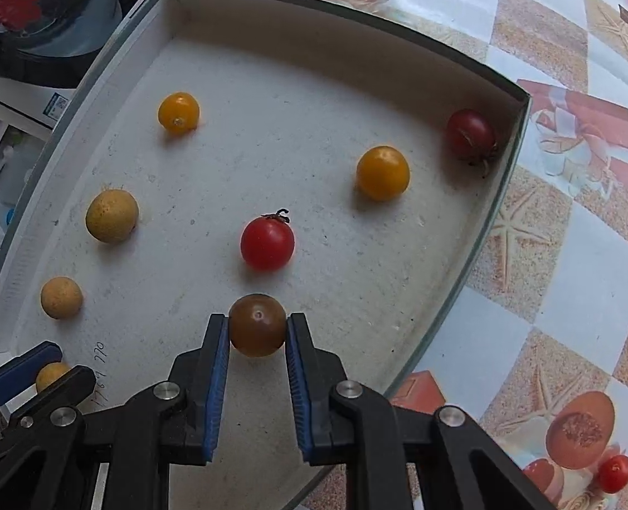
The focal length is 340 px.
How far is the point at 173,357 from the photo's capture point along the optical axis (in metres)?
0.151

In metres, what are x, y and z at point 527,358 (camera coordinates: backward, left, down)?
(-0.130, -0.100, 0.047)

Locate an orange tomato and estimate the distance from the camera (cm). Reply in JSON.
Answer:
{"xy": [382, 172], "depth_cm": 12.9}

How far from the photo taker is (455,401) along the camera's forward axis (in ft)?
0.438

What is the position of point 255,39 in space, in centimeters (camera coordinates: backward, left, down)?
(-16.5, 2.9, -12.2)

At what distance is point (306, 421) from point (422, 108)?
14.0 cm

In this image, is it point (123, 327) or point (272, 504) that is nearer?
point (272, 504)

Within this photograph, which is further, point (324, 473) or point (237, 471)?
point (237, 471)

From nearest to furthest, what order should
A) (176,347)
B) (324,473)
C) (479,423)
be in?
(324,473) → (479,423) → (176,347)

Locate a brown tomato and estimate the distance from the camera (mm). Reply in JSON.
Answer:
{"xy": [257, 324], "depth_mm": 116}

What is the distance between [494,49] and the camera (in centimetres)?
14.6

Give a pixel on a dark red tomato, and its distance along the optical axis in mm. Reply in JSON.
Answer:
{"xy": [470, 135], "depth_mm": 125}

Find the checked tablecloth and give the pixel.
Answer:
(543, 26)

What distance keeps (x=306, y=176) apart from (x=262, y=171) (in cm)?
2.1

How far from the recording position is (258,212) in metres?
0.153

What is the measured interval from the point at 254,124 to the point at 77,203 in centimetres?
12.3

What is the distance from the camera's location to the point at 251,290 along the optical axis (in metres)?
0.149

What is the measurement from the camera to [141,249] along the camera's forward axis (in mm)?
160

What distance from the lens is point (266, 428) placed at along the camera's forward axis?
142 millimetres

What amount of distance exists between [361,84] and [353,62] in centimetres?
1.3

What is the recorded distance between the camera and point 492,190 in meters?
0.115
